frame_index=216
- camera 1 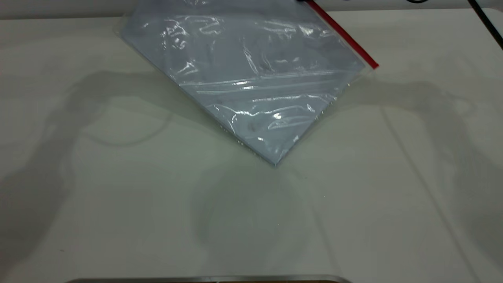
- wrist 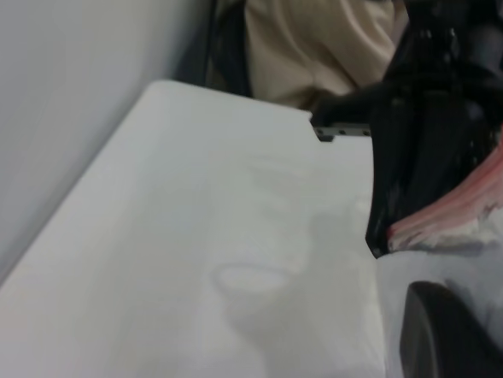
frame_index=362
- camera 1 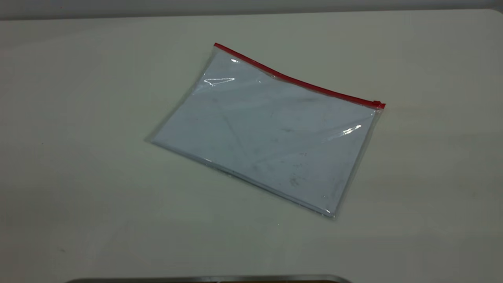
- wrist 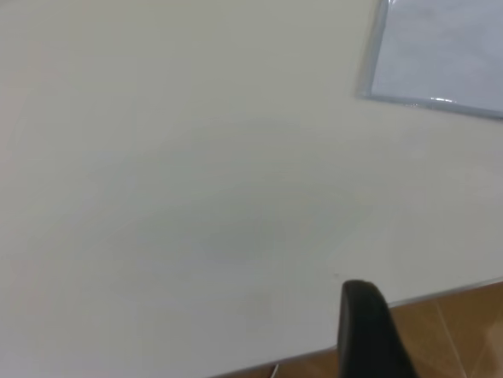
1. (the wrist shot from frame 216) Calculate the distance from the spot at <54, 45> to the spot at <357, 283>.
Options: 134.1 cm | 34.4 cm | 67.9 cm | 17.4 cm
34.4 cm
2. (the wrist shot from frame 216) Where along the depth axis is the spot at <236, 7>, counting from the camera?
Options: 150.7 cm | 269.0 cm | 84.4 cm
84.4 cm
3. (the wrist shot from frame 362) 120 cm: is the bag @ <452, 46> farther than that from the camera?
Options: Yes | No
No
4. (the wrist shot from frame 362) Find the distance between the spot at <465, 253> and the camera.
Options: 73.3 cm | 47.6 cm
47.6 cm
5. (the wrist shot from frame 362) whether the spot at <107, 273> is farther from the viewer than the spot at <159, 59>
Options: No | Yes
No
